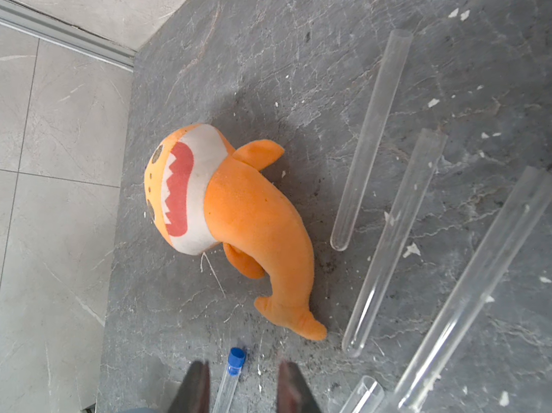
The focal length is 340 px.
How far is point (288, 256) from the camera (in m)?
0.26
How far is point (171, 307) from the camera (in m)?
0.46
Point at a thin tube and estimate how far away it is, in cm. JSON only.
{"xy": [428, 150], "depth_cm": 21.6}
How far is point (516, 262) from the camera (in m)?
0.17
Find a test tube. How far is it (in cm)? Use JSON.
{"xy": [401, 37], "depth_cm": 24.0}
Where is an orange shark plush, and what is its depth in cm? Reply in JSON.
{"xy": [214, 202], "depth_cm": 28.2}
